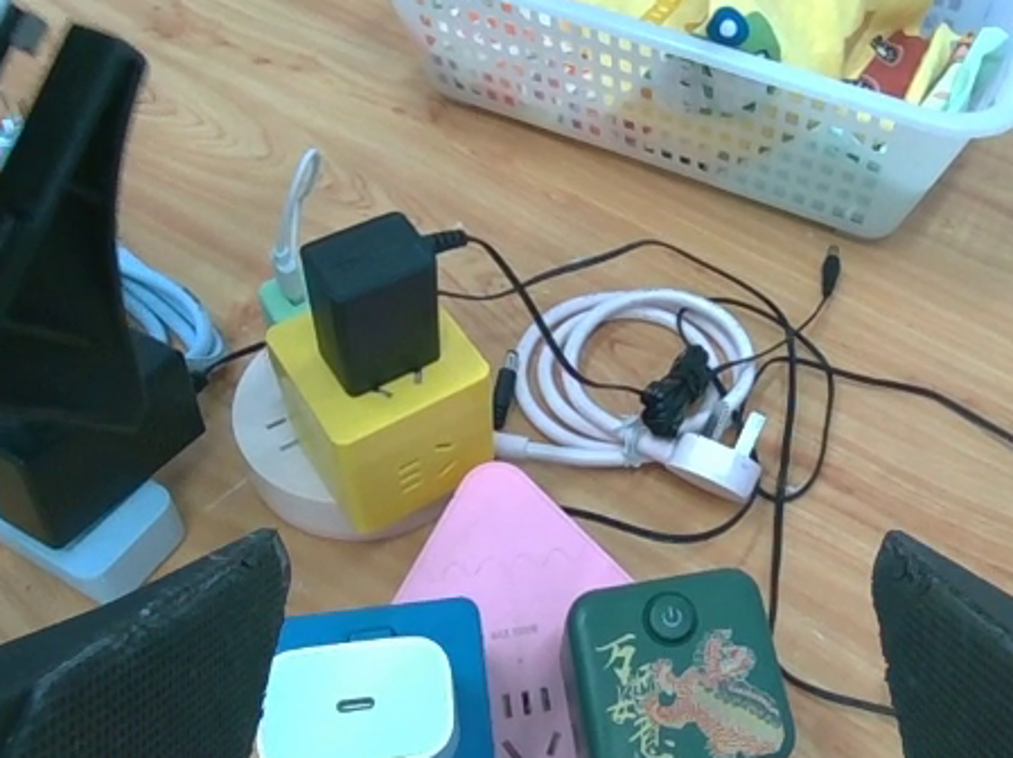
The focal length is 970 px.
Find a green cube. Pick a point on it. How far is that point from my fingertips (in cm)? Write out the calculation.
Where the fingertips would meet: pixel (577, 557), depth ≈ 14.9 cm
Green cube: pixel (675, 677), depth ≈ 26.5 cm
Ahead = object depth - fingertip depth = 26.5 - 14.9 = 11.6 cm
Right of the fingertips ≈ 2.2 cm
Down from the fingertips ≈ 4.8 cm
Straight-line distance = √(ahead² + right² + down²) = √(11.6² + 2.2² + 4.8²) = 12.7 cm
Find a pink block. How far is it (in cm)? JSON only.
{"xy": [508, 558], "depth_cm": 33.7}
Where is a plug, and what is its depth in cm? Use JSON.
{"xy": [720, 468], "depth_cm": 37.8}
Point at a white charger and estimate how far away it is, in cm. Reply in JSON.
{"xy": [362, 711], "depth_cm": 21.4}
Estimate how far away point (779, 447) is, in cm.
42.6
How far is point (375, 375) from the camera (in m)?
0.316
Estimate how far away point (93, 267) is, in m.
0.269
